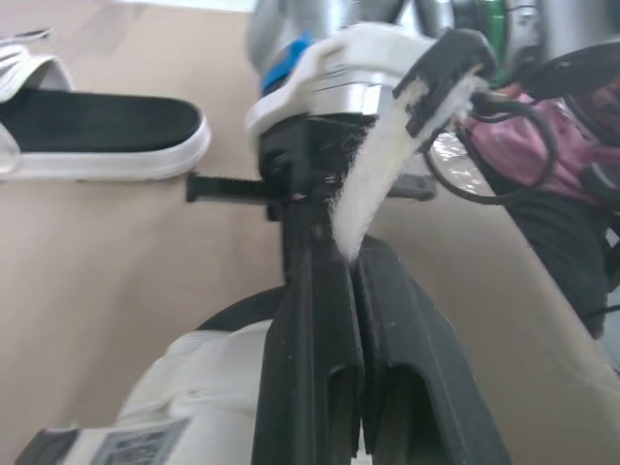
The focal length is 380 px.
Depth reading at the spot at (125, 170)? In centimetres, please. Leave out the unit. 24.4
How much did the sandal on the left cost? The photo can't show that.
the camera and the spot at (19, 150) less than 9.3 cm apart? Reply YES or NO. NO.
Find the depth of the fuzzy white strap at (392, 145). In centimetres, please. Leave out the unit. 6.7
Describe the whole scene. Dark gripper fingers reach up from the bottom of the view, with a fuzzy white strip with a black end just beyond their tips. Behind it is a white, silver and black robot arm with a gripper over a beige surface. A sandal with a dark footbed and a white sole is on the left, and dark and pink fabric and a black cable are on the right.
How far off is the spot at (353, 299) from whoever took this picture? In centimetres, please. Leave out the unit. 6.5
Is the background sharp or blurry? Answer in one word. Blurry
